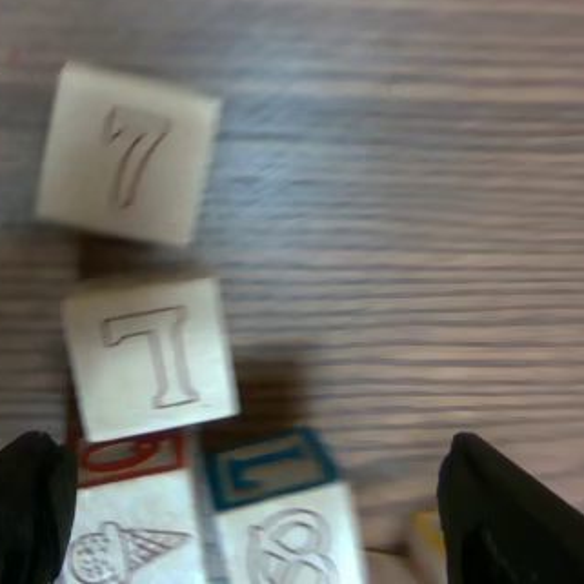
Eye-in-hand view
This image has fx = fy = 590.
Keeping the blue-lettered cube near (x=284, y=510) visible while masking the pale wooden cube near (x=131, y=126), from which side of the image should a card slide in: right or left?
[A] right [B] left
[B] left
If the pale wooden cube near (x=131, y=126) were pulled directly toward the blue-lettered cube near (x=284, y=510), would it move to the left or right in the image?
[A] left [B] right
[B] right
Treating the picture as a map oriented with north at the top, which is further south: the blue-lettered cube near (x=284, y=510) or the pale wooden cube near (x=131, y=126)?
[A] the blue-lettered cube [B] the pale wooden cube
[A] the blue-lettered cube
